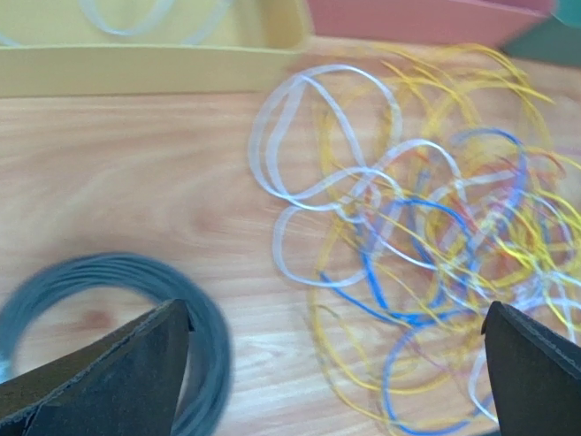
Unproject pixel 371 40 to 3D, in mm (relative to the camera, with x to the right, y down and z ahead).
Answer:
(59, -126, 410)

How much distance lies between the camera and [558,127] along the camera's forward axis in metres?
0.468

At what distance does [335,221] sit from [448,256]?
88mm

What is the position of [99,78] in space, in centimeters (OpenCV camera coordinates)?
(-9.8, -7.2, 31.0)

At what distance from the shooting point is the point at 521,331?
0.118 m

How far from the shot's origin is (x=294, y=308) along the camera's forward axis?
0.348 metres

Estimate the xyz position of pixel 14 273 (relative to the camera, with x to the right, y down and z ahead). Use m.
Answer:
(-0.137, 0.028, 0.297)

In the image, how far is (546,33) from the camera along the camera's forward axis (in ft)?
1.388

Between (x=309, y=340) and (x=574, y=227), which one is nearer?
(x=309, y=340)

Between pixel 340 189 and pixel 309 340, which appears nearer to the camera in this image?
pixel 309 340

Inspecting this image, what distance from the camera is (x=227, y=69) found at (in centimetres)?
32.7

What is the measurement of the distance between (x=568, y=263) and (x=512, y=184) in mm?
81

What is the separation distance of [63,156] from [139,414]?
0.771 ft

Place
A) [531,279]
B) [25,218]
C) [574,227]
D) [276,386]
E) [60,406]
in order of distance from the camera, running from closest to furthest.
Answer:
1. [60,406]
2. [25,218]
3. [276,386]
4. [531,279]
5. [574,227]

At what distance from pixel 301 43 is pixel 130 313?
0.569 feet

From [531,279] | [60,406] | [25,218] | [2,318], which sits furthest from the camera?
[531,279]

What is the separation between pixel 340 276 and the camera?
0.364 meters

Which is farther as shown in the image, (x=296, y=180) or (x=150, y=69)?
(x=296, y=180)

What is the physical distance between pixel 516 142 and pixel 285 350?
0.252 metres

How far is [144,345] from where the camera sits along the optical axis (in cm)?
11.6

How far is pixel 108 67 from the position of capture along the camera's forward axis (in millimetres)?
301

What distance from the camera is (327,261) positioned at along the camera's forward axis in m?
0.363

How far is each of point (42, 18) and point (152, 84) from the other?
68mm
